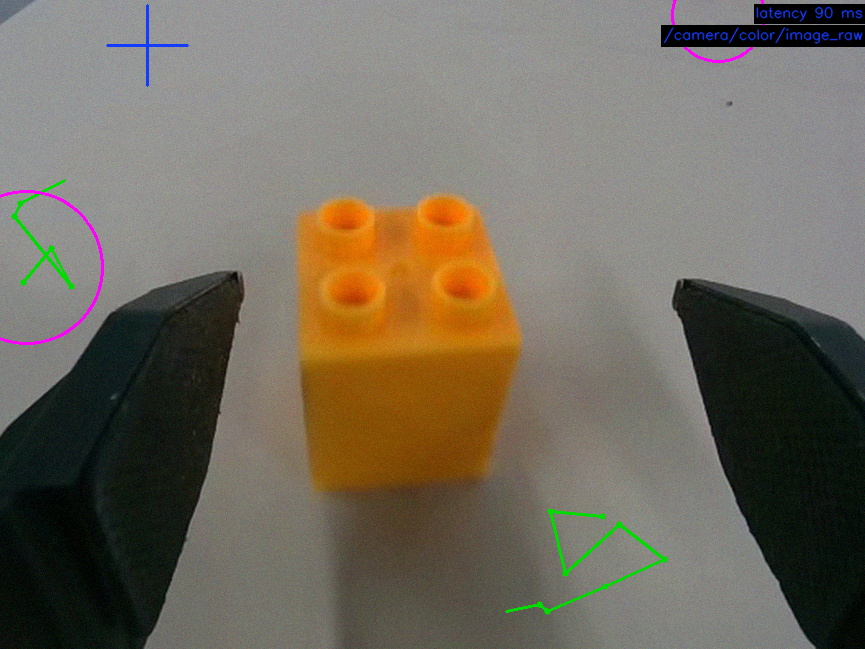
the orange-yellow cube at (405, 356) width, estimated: 32mm
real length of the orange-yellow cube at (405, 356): 49mm
